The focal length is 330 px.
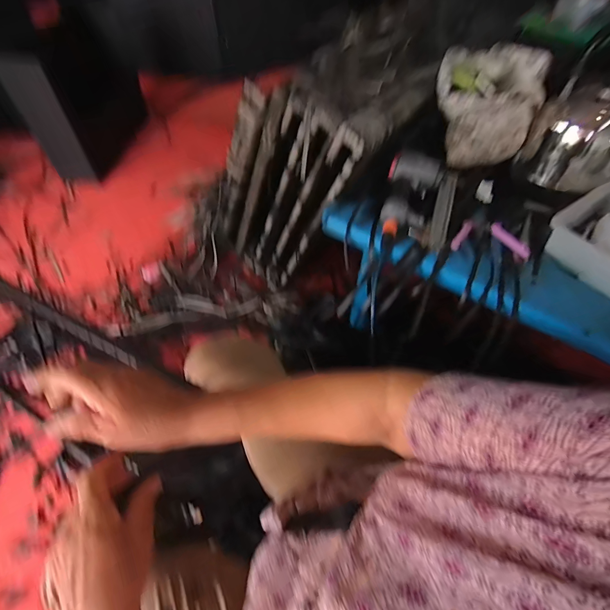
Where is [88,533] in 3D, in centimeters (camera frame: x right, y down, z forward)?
(-18.2, 19.2, 27.3)

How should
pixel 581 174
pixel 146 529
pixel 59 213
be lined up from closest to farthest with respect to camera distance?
pixel 146 529, pixel 581 174, pixel 59 213

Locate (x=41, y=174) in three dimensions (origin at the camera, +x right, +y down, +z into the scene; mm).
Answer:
(-1269, -629, 1571)

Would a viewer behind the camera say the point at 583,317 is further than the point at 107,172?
No

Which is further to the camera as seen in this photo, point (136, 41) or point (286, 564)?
point (136, 41)

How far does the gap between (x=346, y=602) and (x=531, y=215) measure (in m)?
0.788

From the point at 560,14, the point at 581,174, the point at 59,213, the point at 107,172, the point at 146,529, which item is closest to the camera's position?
the point at 146,529

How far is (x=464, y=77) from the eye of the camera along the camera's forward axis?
0.735 m

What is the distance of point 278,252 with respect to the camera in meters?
1.056

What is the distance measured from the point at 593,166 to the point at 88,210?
5.784 feet

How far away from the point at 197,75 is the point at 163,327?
179.4cm

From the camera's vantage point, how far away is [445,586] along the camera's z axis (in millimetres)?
191

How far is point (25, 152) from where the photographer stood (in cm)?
161.0

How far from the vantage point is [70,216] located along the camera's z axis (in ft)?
4.685

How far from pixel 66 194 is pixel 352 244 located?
4.996ft

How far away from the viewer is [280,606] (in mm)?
324

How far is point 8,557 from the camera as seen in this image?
763 millimetres

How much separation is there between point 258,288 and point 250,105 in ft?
2.014

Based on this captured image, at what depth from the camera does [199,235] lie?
1.153 m

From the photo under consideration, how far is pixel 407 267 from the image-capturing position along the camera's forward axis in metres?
0.643

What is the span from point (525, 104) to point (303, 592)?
0.920 m

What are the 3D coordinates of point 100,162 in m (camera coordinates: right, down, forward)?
(-0.985, -0.686, 1.565)

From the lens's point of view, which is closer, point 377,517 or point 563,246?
point 377,517
